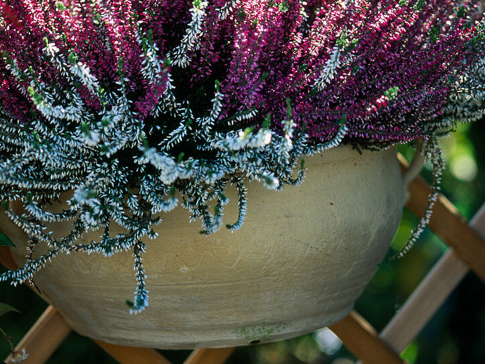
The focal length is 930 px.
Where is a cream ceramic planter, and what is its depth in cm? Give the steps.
Pixel: (242, 266)
Endpoints: (64, 316), (398, 215)
Size in pixels = √((398 - 64)² + (316 - 215)²) = 349 px
Real size ≈ 32.6 cm
Depth = focal length · real size / size in pixels = 930 · 32.6 / 349 = 86.9 cm
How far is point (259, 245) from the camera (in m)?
0.84
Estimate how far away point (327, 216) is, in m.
0.86
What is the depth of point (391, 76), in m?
0.83
